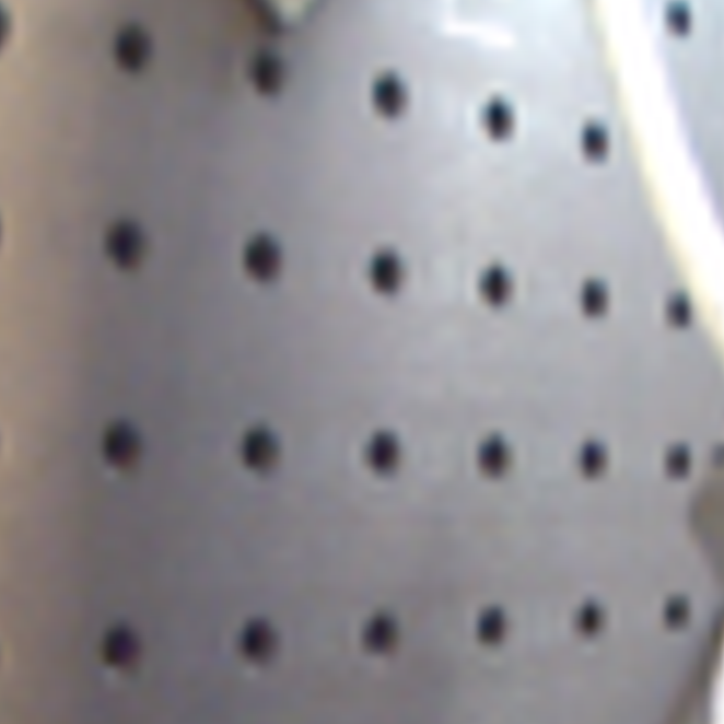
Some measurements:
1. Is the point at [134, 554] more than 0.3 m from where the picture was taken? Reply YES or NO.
NO
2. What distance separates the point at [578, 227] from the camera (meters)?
Roughly 0.242 m from the viewpoint.
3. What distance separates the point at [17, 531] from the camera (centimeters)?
18.5 cm from the camera.
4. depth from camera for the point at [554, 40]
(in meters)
Its depth is about 0.241 m.
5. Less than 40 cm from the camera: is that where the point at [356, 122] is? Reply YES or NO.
YES
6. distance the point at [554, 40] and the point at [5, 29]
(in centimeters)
roughly 10.7 cm
